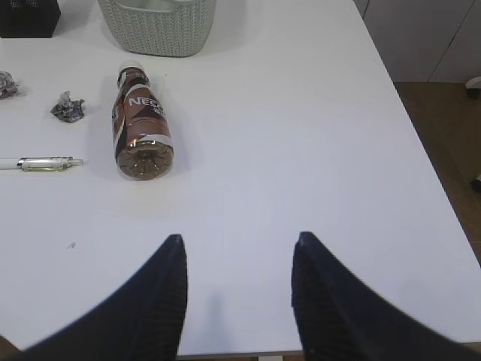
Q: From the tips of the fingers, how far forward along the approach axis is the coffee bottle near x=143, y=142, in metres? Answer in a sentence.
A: The forward offset of the coffee bottle near x=143, y=142 from the gripper's fingertips along the tool axis is 0.238 metres.
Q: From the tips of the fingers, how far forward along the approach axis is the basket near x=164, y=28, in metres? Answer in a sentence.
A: The forward offset of the basket near x=164, y=28 from the gripper's fingertips along the tool axis is 0.420 metres.
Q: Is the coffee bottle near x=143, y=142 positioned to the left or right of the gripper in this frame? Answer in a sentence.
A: With respect to the fingers, the coffee bottle near x=143, y=142 is located on the left.
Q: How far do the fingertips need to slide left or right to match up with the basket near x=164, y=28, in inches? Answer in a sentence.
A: The side-to-side move that centers the gripper on the basket near x=164, y=28 is 3.5 inches to the left.
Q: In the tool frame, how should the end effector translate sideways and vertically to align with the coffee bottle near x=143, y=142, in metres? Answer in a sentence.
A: In the tool frame, pointing the fingers straight at the coffee bottle near x=143, y=142 calls for a shift of 0.088 metres to the left and 0.054 metres down.
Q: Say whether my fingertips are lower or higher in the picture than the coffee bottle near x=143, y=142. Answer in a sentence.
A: In the picture, the fingertips appear lower than the coffee bottle near x=143, y=142.
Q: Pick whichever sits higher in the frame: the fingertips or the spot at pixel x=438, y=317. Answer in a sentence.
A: In the frame, the fingertips appear higher than the spot at pixel x=438, y=317.
